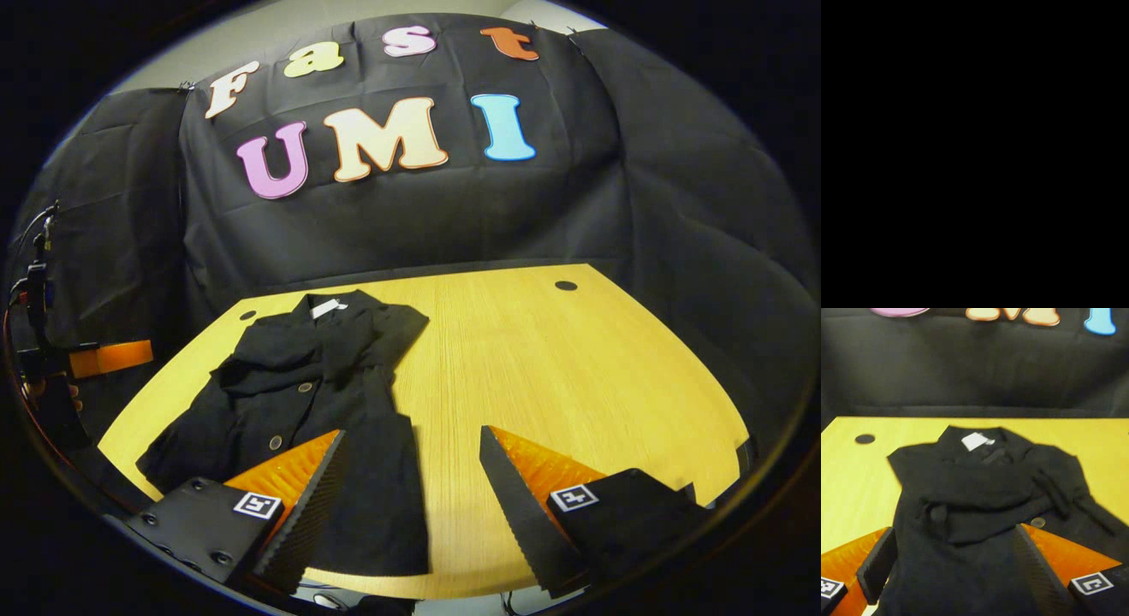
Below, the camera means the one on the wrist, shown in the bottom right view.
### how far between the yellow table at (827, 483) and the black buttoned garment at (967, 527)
26.4 centimetres

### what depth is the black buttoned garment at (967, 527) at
31.3 centimetres

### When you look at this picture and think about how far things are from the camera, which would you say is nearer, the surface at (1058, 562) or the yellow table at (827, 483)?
the surface at (1058, 562)

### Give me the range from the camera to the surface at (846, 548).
10.2 centimetres

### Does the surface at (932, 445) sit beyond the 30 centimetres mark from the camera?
yes

